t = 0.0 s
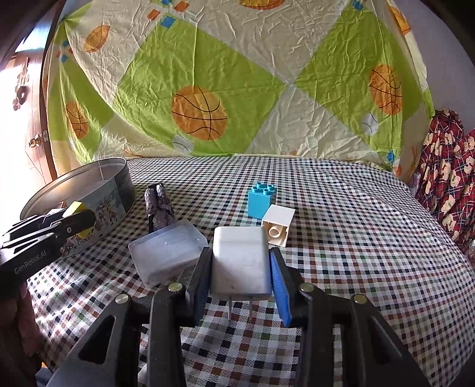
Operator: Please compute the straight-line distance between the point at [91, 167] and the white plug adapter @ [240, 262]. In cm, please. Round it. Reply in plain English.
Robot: A straight line from the point at [91, 167] to the white plug adapter @ [240, 262] would be 46 centimeters long.
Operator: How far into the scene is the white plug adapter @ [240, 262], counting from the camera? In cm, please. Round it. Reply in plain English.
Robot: The range from the camera to the white plug adapter @ [240, 262] is 11 centimeters.
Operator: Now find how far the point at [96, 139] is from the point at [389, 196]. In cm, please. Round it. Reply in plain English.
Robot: Taking depth into account, the point at [389, 196] and the point at [96, 139] are 92 centimeters apart.
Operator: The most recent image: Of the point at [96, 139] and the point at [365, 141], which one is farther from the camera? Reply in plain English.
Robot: Ranking the point at [365, 141] and the point at [96, 139] by depth, the farther comes out as the point at [96, 139].
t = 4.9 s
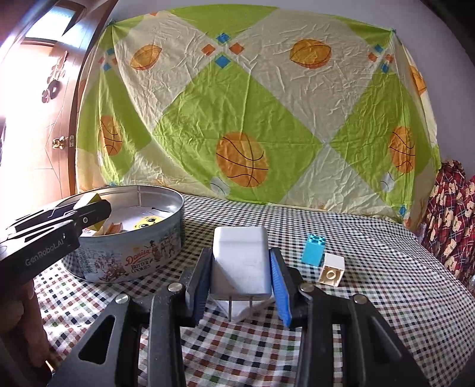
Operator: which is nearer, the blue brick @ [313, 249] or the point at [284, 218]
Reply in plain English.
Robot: Out of the blue brick @ [313, 249] and the point at [284, 218], closest to the camera is the blue brick @ [313, 249].
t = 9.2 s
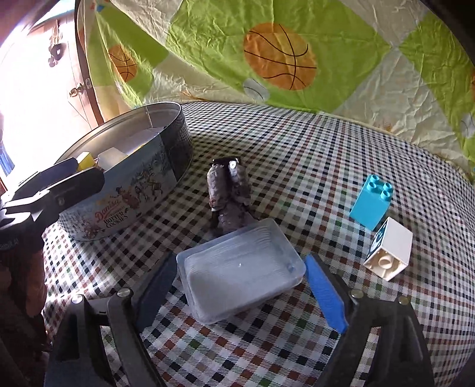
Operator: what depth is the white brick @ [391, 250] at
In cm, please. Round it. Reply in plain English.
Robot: The camera sees the white brick @ [391, 250] at a depth of 10 centimeters.
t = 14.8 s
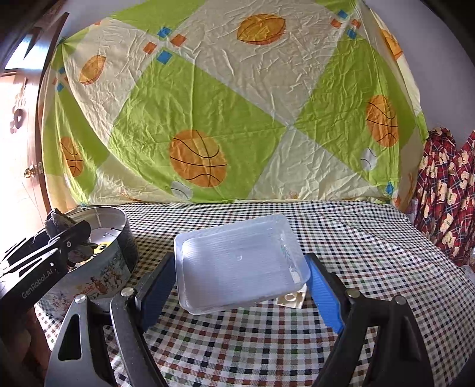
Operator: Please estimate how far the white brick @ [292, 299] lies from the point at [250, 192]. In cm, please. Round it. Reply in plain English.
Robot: The 3D distance between the white brick @ [292, 299] and the point at [250, 192] comes to 35 centimeters.
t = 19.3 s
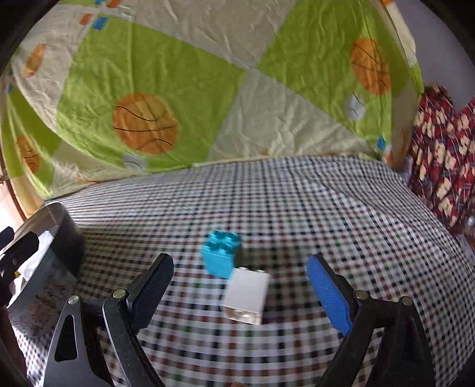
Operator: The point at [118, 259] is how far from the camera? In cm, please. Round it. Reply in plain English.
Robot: The camera sees the point at [118, 259] at a depth of 20 centimeters.
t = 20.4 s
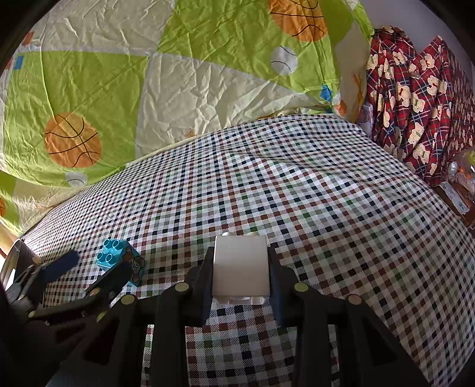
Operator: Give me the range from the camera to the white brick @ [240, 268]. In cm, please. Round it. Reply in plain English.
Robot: In camera coordinates, the white brick @ [240, 268] has a depth of 10 centimeters.
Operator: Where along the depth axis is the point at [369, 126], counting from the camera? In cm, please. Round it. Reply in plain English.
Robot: The distance from the camera to the point at [369, 126] is 40 centimeters.
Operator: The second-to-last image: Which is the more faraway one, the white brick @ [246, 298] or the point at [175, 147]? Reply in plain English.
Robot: Measured from the camera, the farther of the white brick @ [246, 298] and the point at [175, 147] is the point at [175, 147].
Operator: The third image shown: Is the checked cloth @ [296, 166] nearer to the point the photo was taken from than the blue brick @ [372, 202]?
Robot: No
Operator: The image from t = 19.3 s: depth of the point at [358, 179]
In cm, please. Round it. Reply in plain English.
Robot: The point at [358, 179] has a depth from the camera of 31 centimeters.
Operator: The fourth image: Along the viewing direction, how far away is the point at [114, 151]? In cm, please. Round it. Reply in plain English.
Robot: Seen from the camera, the point at [114, 151] lies at a depth of 46 centimeters.
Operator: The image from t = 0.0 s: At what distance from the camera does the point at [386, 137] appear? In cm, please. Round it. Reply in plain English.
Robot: The distance from the camera to the point at [386, 137] is 38 centimeters.
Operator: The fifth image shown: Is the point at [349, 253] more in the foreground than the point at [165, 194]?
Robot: Yes
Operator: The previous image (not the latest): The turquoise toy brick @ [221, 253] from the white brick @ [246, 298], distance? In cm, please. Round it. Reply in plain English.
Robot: Going straight from the turquoise toy brick @ [221, 253] to the white brick @ [246, 298] covers 5 centimeters.
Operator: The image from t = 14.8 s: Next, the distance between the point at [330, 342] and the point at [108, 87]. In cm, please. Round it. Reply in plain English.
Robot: The segment joining the point at [330, 342] and the point at [108, 87] has a length of 75 centimeters.
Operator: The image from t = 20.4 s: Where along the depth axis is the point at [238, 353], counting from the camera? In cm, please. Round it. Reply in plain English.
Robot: The estimated depth of the point at [238, 353] from the camera is 10 centimeters.
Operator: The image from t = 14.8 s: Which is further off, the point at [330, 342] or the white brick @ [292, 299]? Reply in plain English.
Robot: Given the point at [330, 342] and the white brick @ [292, 299], the farther one from the lens is the white brick @ [292, 299].
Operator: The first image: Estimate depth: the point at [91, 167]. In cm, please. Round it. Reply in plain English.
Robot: From the look of it, the point at [91, 167] is 34 centimeters from the camera.
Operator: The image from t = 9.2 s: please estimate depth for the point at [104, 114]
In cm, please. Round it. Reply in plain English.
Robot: Measured from the camera, the point at [104, 114] is 55 centimeters away.
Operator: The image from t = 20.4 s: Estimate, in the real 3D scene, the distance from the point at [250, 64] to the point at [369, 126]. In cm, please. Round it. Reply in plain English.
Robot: The 3D distance between the point at [250, 64] and the point at [369, 126] comes to 38 centimeters.
